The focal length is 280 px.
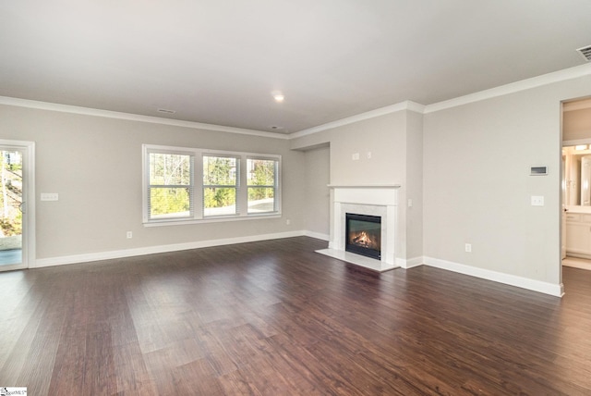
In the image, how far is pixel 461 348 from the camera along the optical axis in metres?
2.31

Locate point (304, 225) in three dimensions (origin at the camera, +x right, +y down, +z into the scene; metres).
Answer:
(0.25, 0.78, 7.87)

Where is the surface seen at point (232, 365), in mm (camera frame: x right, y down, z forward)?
(-480, 1272, 2090)

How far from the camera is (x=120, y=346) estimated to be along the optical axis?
2.34 m

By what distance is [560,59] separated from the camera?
10.2 feet

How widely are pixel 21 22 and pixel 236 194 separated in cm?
469

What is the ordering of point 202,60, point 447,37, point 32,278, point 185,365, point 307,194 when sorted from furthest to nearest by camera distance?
point 307,194 → point 32,278 → point 202,60 → point 447,37 → point 185,365

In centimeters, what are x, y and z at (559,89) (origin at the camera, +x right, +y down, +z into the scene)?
(331, -136, 346)

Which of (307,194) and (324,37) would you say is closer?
(324,37)

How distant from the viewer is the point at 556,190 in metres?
3.49

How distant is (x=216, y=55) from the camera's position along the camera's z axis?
9.86ft

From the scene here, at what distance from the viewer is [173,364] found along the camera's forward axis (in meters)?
2.11

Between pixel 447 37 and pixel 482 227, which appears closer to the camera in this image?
pixel 447 37

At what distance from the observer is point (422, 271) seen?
4484 mm

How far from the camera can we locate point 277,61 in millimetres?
3162

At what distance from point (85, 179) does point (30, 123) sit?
1153 millimetres

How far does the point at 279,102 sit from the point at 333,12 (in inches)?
95.9

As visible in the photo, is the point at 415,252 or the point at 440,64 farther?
the point at 415,252

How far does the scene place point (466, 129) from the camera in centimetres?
436

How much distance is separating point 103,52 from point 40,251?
3800mm

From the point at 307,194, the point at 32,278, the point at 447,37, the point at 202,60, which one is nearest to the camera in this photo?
the point at 447,37

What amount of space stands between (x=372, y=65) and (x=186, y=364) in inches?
139

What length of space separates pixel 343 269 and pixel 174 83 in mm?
3784
